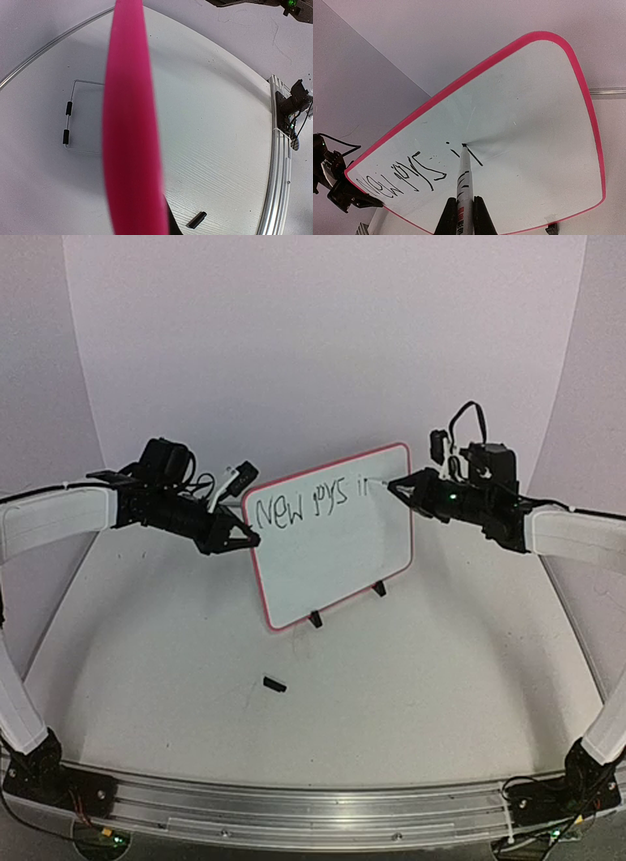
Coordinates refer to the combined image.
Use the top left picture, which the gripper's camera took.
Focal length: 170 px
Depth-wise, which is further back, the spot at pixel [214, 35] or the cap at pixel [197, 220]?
The spot at pixel [214, 35].
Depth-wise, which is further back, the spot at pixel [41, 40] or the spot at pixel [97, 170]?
The spot at pixel [41, 40].
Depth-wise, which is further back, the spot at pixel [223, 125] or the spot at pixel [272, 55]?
The spot at pixel [272, 55].
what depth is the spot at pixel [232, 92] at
19 in.
